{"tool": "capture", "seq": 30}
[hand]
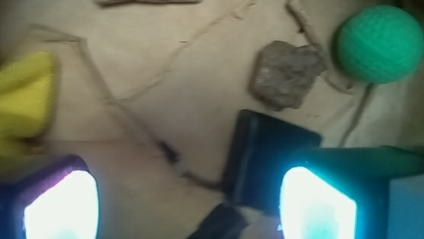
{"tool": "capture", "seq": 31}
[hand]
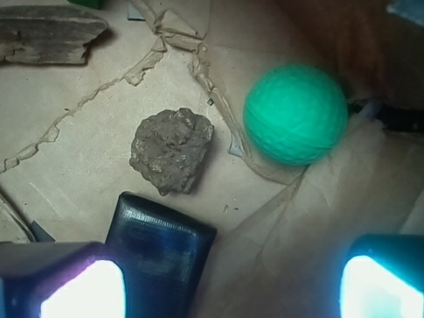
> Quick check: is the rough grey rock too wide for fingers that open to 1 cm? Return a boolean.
true
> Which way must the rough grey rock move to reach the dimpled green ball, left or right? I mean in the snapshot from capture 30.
right
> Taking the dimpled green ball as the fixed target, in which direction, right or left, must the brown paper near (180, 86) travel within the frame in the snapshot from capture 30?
right
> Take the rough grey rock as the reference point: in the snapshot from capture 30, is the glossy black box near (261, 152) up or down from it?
down
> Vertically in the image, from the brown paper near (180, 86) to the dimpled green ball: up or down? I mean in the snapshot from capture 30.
up
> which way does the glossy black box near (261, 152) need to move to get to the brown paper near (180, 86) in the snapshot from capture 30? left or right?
left
